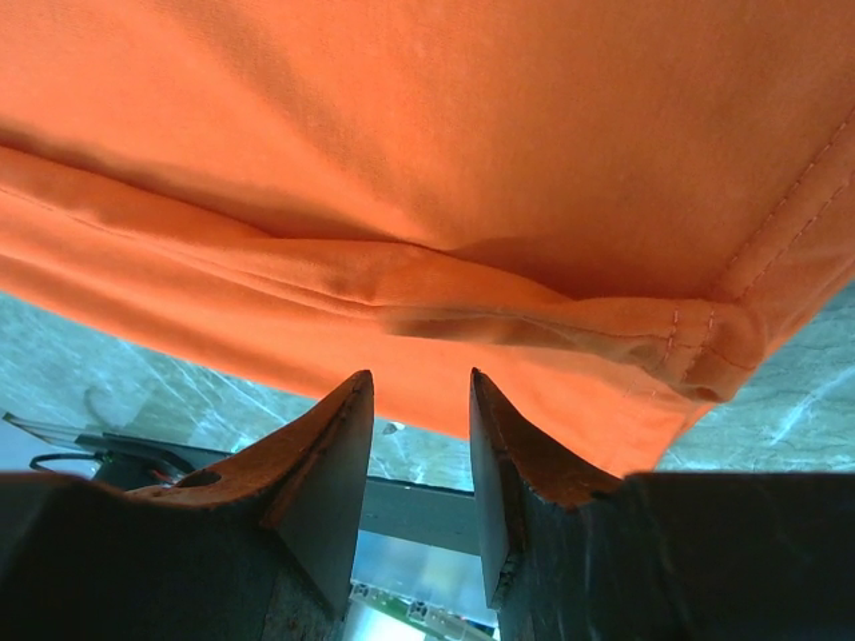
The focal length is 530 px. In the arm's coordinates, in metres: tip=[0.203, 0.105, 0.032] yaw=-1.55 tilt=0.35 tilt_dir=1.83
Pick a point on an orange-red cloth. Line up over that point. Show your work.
Orange-red cloth: pixel (583, 200)
Spot straight below the gripper: (444, 324)
Gap right in the picture ≈ 0.029 m
Gap up in the picture ≈ 0.058 m
Picture right, in the arm's axes = (cos(yaw), sin(yaw)) = (cos(-1.55), sin(-1.55)) = (0.021, -1.000)
Picture up, in the arm's axes = (-sin(yaw), cos(yaw)) = (1.000, 0.021)
Move = gap right · picture right + gap up · picture up = 0.029 · (0.021, -1.000) + 0.058 · (1.000, 0.021) = (0.059, -0.028) m
Target = tip + move = (0.203, 0.105) + (0.059, -0.028) = (0.262, 0.077) m
Length of the move = √(0.059² + (-0.028)²) = 0.065 m
Lined up already (within 0.02 m)? 0.065 ≥ 0.02, so no
